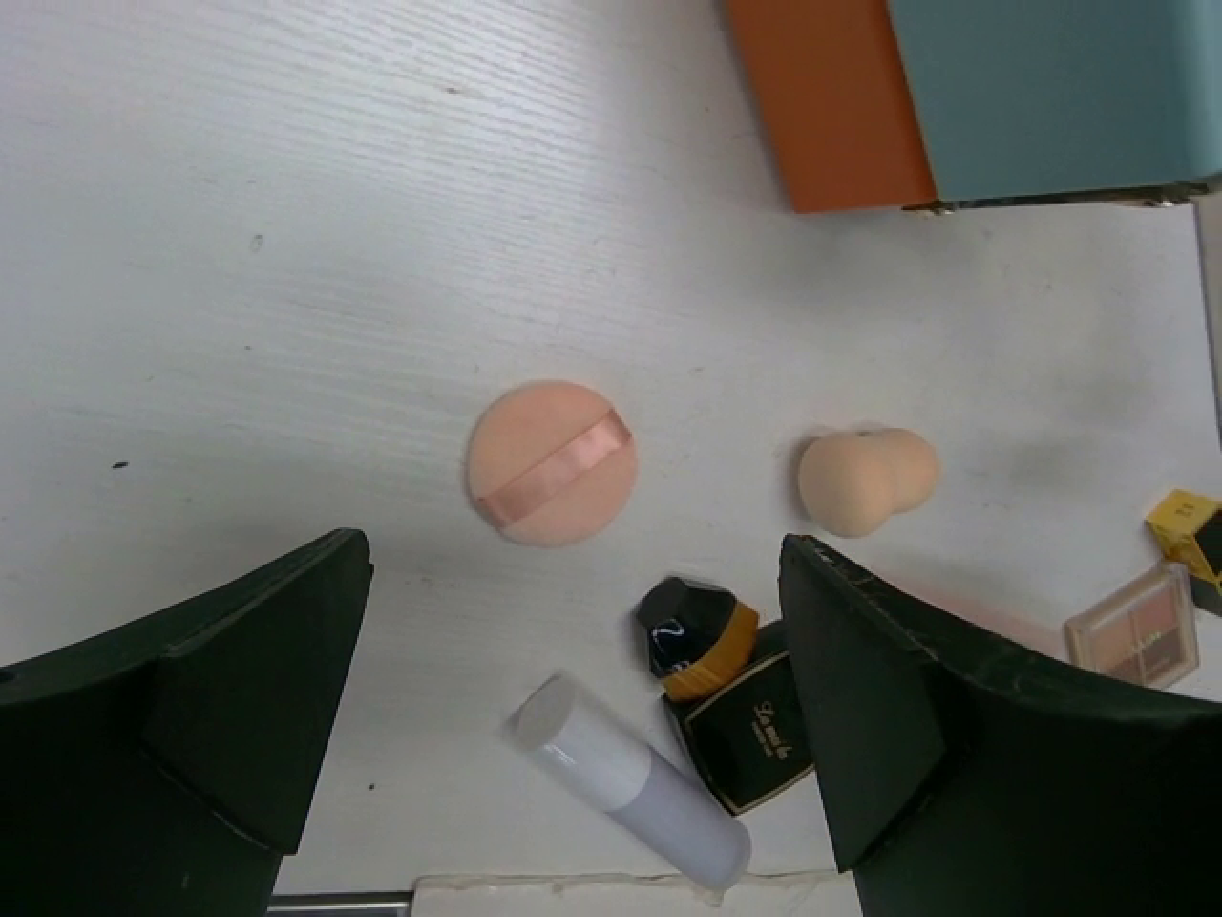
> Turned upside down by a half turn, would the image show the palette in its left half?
Yes.
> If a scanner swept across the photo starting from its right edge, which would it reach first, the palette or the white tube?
The palette.
